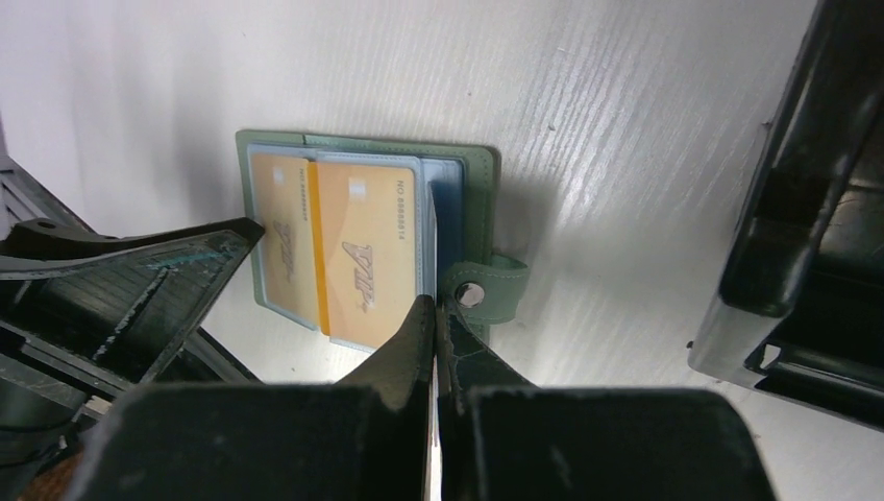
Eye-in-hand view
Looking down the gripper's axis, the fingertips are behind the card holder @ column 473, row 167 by 55 mm.
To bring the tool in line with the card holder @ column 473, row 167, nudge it right.
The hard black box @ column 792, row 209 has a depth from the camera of 60 mm.
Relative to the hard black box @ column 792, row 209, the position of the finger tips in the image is lower.
